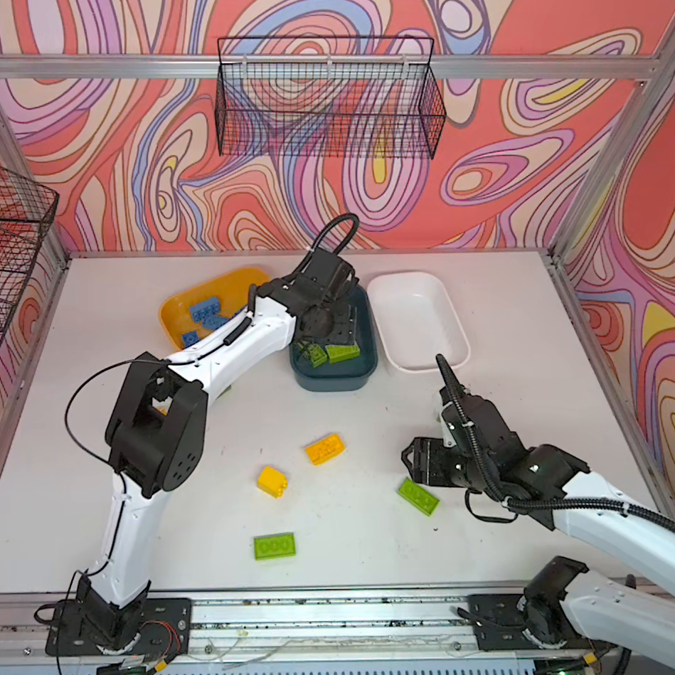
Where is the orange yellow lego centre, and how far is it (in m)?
(319, 452), 0.916 m
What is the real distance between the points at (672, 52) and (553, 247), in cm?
47.9
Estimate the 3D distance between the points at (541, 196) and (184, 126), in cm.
79.9
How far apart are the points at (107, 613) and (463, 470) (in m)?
0.483
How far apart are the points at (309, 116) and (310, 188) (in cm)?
17.1
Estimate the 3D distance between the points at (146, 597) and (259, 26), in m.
0.904
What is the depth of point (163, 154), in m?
1.088
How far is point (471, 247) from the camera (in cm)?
129.1
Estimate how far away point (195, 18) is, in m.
0.897
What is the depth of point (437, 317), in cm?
111.6
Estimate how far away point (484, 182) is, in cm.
115.8
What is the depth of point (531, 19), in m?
0.904
